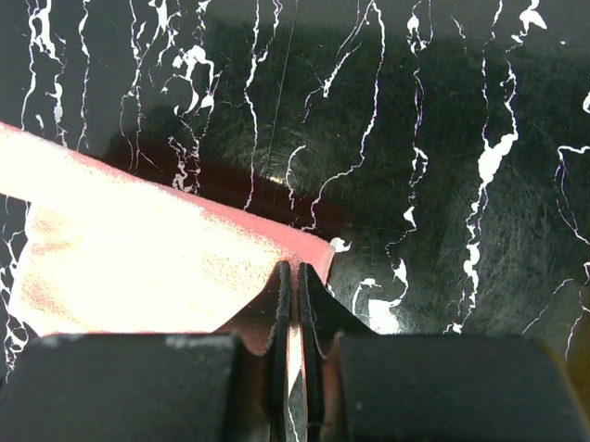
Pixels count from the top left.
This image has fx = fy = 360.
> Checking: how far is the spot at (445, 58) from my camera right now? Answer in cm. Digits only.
19.3
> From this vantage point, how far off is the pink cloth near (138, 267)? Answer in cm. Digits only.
22.6
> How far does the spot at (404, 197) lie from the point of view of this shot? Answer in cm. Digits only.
20.8
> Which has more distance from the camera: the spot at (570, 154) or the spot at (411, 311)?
spot at (411, 311)
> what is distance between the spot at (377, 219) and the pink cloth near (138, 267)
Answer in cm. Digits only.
14.9
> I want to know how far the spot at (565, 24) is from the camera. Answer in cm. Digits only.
17.5
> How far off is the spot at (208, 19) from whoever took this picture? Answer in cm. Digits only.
23.0
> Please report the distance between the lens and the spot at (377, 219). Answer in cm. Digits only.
21.5
